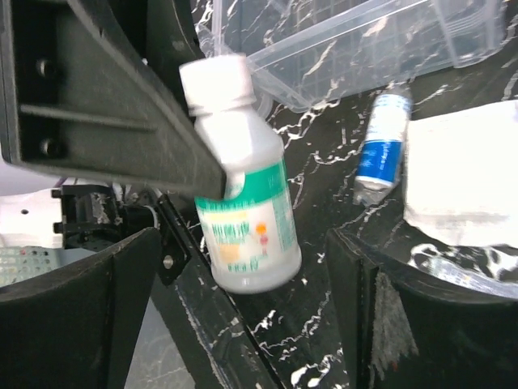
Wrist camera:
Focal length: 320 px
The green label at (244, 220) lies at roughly five inches from the camera.
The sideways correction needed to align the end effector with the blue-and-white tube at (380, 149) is five inches to the right.
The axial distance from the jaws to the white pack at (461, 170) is four inches.
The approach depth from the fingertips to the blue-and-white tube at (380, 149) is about five inches.
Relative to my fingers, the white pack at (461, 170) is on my right.
